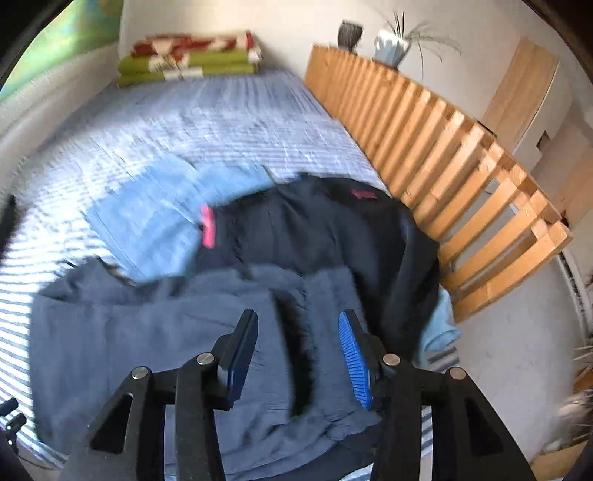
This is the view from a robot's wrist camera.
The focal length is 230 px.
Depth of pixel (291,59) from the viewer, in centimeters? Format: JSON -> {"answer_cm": 126.9}
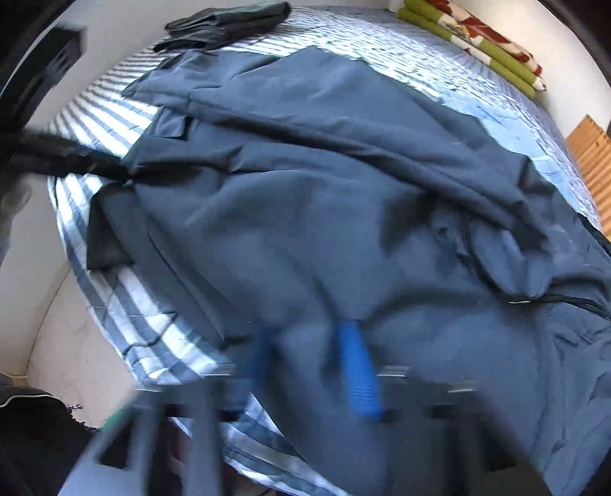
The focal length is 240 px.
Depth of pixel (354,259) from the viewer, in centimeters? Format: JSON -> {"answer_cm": 12.3}
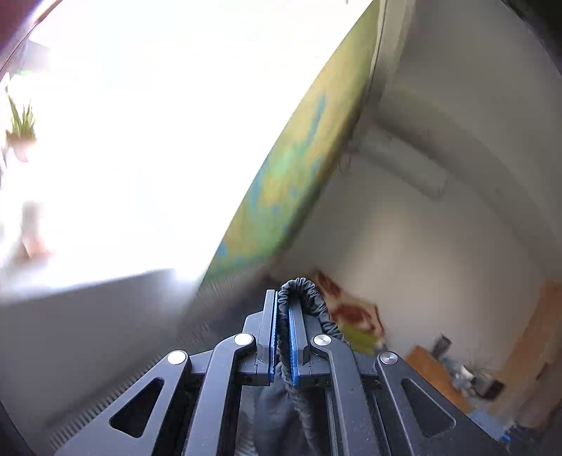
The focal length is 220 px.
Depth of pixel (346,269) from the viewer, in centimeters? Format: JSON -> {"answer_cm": 202.6}
